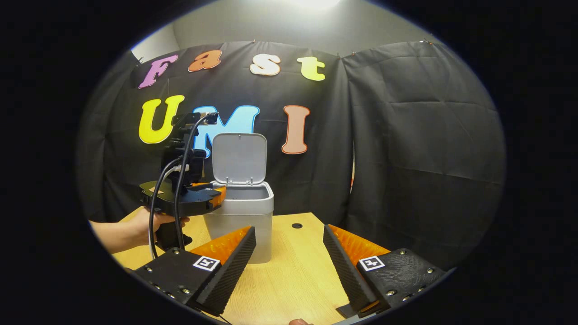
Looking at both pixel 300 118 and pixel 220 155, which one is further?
pixel 300 118

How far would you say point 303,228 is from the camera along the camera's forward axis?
2.048ft

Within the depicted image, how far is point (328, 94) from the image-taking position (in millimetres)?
757

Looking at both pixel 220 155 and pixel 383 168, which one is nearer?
pixel 220 155

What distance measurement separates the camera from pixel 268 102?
0.667 meters

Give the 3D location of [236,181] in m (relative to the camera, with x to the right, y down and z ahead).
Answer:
(-0.190, 0.057, 0.480)

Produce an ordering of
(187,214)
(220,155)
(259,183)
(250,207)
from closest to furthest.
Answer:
(187,214) → (250,207) → (220,155) → (259,183)

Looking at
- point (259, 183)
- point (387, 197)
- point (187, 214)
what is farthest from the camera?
point (387, 197)

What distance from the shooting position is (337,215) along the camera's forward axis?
33.21 inches

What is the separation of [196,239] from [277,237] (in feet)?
1.124

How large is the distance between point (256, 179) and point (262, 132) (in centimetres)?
30.6

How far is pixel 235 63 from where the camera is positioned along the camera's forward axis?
1.903 feet

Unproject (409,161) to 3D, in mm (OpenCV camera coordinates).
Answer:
(545, -27, 486)

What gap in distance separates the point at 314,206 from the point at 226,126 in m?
0.739

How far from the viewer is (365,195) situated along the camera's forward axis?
694 mm

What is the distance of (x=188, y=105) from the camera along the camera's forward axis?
53.3cm

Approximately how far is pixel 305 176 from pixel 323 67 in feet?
2.785

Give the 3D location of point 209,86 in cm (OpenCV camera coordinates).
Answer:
(-42.9, -48.5, 55.9)

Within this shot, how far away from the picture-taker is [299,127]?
0.746 m

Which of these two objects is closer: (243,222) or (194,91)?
(243,222)

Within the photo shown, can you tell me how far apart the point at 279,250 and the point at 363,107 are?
894 mm

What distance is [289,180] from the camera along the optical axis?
0.797 meters

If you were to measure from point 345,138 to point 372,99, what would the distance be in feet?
1.039
